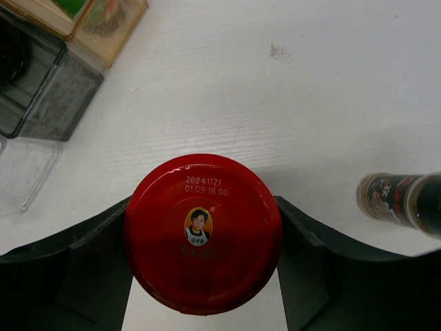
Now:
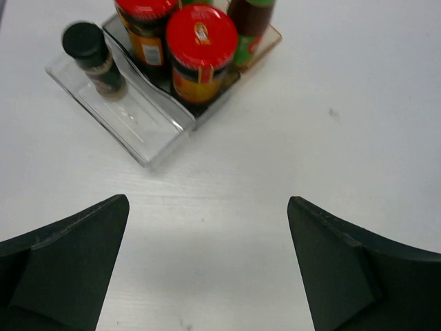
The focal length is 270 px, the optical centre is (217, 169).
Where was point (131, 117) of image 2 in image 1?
out of view
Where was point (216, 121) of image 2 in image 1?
[94, 120]
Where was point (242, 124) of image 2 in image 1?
[133, 113]
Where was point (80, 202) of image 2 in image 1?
out of view
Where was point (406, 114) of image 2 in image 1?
[422, 13]
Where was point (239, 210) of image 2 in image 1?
hidden
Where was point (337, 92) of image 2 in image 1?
[282, 12]
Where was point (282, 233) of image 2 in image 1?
hidden
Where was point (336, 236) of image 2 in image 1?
on the gripper
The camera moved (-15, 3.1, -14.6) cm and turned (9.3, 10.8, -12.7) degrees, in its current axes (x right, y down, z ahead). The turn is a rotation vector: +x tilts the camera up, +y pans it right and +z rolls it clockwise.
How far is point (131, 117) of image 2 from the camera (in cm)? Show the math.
In image 1: out of view, so can't triangulate
Depth ≈ 36.2 cm
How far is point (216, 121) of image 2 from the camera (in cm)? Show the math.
In image 1: (94, 120)
Lens distortion: small
Corrected for the turn = (94, 120) rotated by (-9.3, -10.8, 12.7) degrees = (41, 128)
Disparity in x = 41 - 216 = -175 px
Pixels from centre = 41 - 217 = -176 px
Depth = (focal length × move right - pixels from centre × move ahead) / disparity = (270 × (-15) - (-176) × (-14.6)) / (-175) = (-4050 - 2569.6) / (-175) = -6619.6 / (-175) = 37.8 cm
